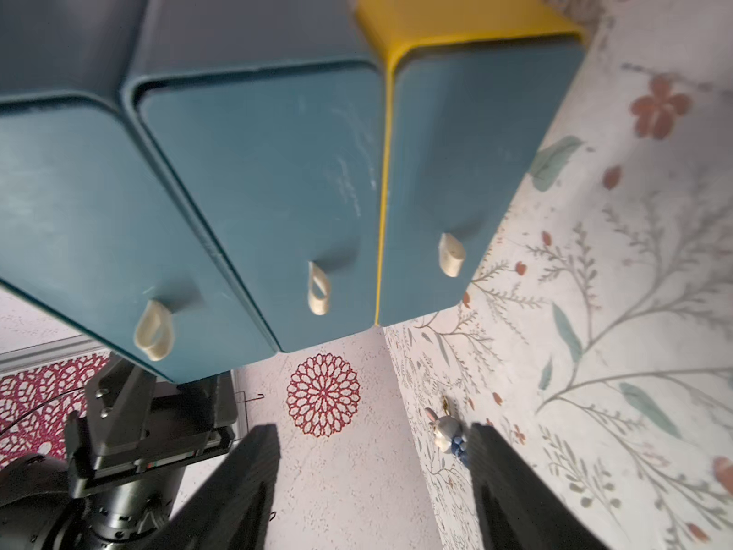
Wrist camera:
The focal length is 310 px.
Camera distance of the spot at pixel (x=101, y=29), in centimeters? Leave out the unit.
9.8
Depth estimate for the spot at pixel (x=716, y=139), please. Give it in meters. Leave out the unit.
0.081
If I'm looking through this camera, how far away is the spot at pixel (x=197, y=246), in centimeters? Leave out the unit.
12.7
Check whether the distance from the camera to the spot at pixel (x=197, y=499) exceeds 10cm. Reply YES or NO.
NO
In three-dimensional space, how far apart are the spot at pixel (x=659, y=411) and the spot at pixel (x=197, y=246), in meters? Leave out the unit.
0.189
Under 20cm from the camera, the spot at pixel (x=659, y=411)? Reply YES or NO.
YES
